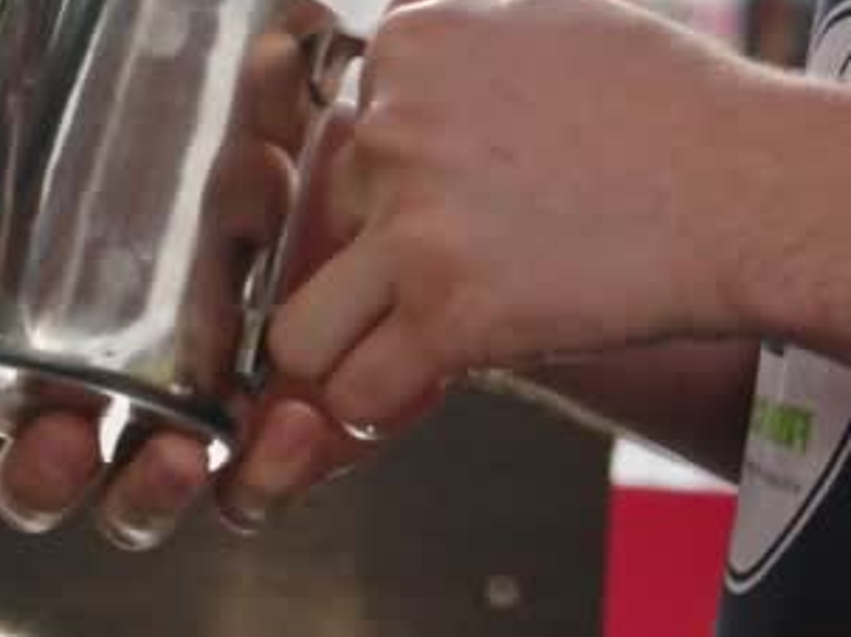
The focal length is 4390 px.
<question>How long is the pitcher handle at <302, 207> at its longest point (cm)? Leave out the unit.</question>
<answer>9.1</answer>
